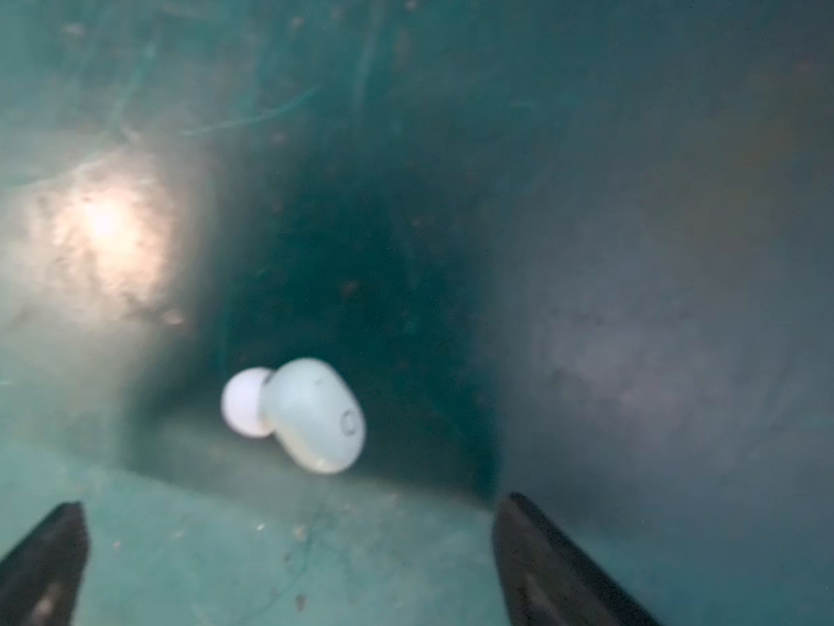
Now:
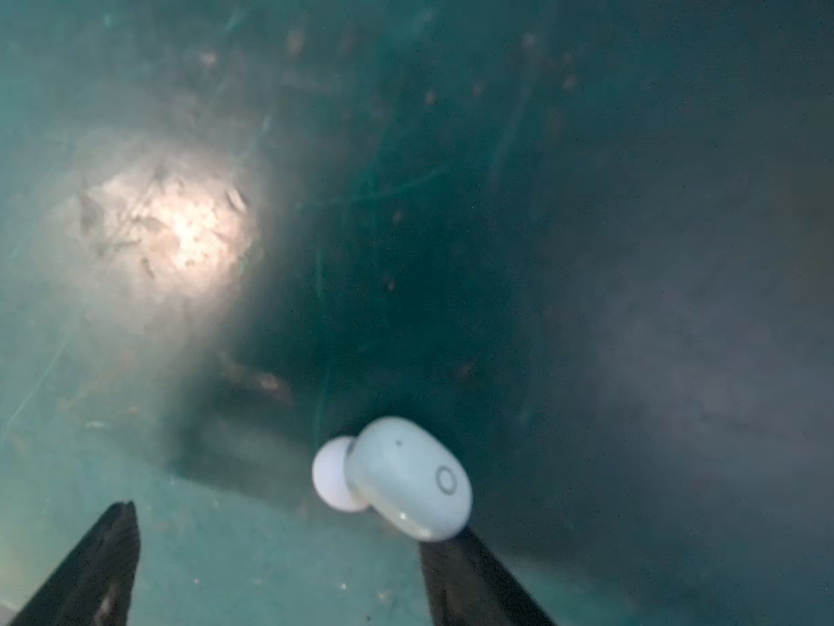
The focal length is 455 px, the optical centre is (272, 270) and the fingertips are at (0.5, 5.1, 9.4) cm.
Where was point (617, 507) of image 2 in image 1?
[493, 410]
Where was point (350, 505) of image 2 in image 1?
[257, 431]
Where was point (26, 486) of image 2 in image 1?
out of view
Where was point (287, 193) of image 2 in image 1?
[175, 121]
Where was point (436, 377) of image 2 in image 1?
[325, 298]
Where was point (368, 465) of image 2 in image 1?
[284, 404]
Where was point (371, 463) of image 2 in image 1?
[286, 402]
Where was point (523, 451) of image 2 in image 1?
[408, 364]
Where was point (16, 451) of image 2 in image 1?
out of view
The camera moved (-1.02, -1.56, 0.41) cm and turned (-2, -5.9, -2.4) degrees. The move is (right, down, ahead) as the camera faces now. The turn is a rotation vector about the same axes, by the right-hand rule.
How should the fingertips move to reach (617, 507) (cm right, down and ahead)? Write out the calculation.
Match in image 1: (493, 410)
Lens distortion: small
Corrected for the turn = (493, 410) rotated by (2, 5.9, 2.4) degrees = (545, 411)
Parallax in y = 411 - 507 = -96 px
Pixels from centre = 411 - 270 = 141 px
Depth = (focal length * move down - pixels from centre * move ahead) / parallax = (455 * (-1.56) - 141 * 0.41) / (-96) = (-709.8 - 57.81) / (-96) = -767.61 / (-96) = 8.0 cm
Right of the camera: about 6.1 cm
Down from the camera: about 3.9 cm
Offset = (right, down, depth) - fingertips = (6.1, 3.9, 8.0) - (0.5, 5.1, 9.4) = (5.6, -1.2, -1.4) cm
Is that point where the fingertips would close? no
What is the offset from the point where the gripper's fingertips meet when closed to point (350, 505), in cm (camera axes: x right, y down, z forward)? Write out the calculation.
Match in image 1: (257, 431)
Lens distortion: small
Corrected for the turn = (257, 431) rotated by (2, 5.9, 2.4) degrees = (297, 414)
Parallax in y = 414 - 505 = -91 px
Pixels from centre = 414 - 270 = 144 px
Depth = (focal length * move down - pixels from centre * move ahead) / parallax = (455 * (-1.56) - 144 * 0.41) / (-91) = (-709.8 - 59.04) / (-91) = -768.84 / (-91) = 8.4 cm
Right of the camera: about 1.4 cm
Down from the camera: about 4.1 cm
Offset = (right, down, depth) - fingertips = (1.4, 4.1, 8.4) - (0.5, 5.1, 9.4) = (0.9, -1.0, -1.0) cm
Is that point where the fingertips would close? maybe
